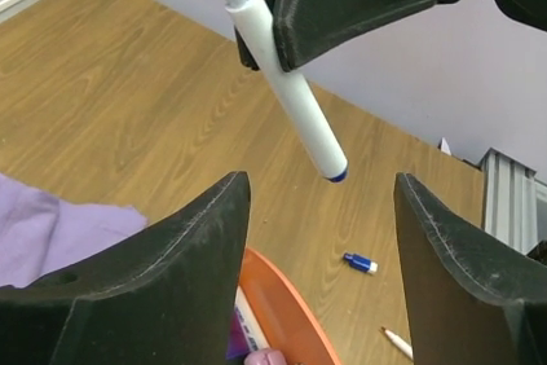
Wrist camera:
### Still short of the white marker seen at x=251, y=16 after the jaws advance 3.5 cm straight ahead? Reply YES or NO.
NO

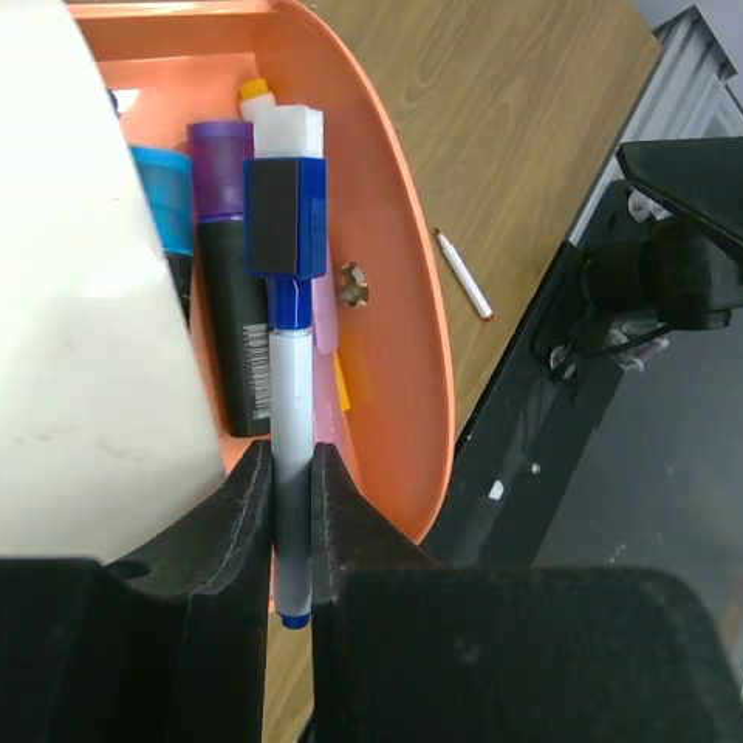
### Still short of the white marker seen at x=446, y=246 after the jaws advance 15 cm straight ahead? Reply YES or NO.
YES

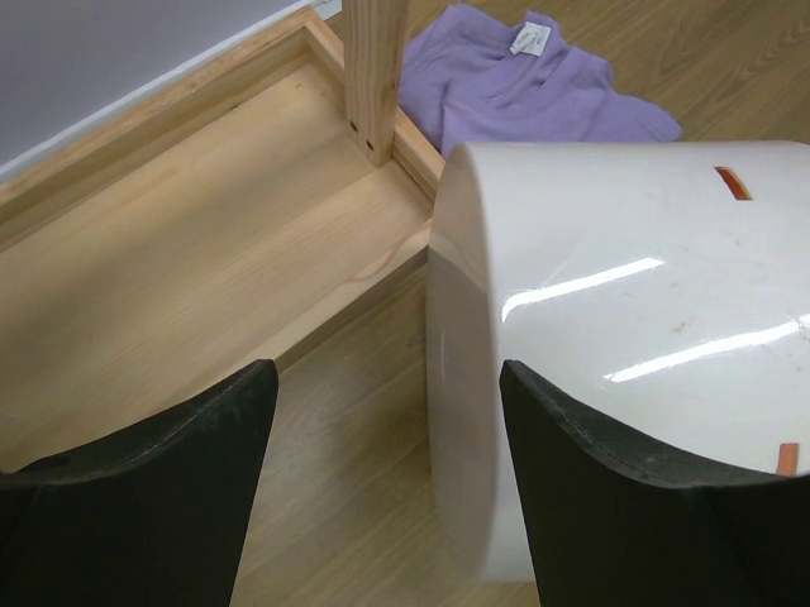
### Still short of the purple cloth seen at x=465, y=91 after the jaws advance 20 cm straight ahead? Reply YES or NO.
YES

